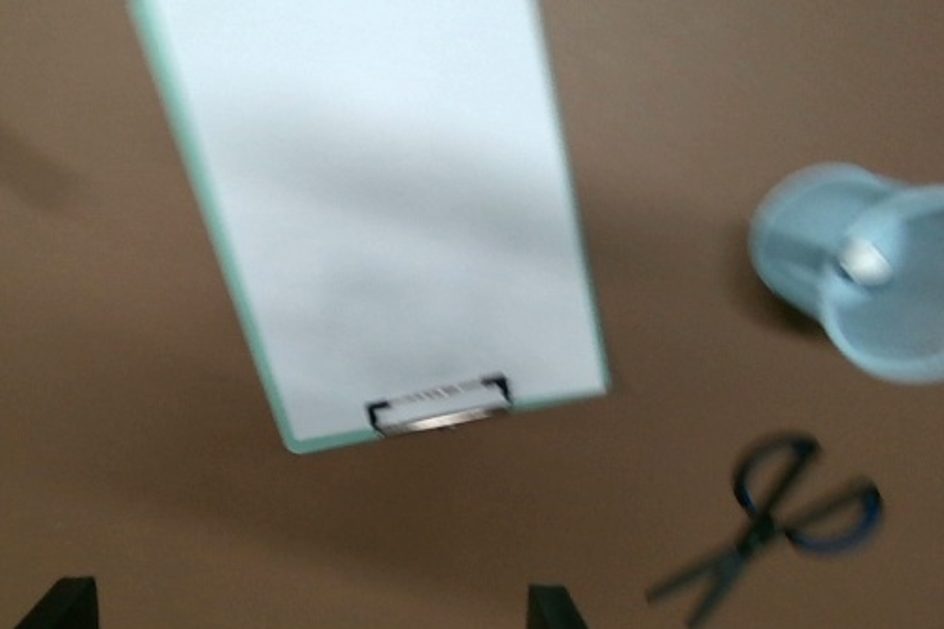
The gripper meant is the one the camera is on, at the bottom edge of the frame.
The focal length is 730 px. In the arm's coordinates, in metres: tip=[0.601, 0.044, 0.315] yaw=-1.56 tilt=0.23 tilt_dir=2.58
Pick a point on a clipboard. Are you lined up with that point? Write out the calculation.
Clipboard: at (352, 68)
Going straight down, the gripper lands at: (405, 279)
Error right in the image ≈ -0.032 m
Error up in the image ≈ 0.126 m
Image right, in the arm's axes = (cos(yaw), sin(yaw)) = (cos(-1.56), sin(-1.56)) = (0.011, -1.000)
Image up, in the arm's axes = (-sin(yaw), cos(yaw)) = (1.000, 0.011)
Move = error right * image right + error up * image up = -0.032 * (0.011, -1.000) + 0.126 * (1.000, 0.011) = (0.126, 0.033) m
Target = tip + move = (0.601, 0.044) + (0.126, 0.033) = (0.727, 0.077) m
Length of the move = sqrt(0.126^2 + 0.033^2) = 0.130 m
Lined up (within 0.02 m)? 0.130 >= 0.02, so no
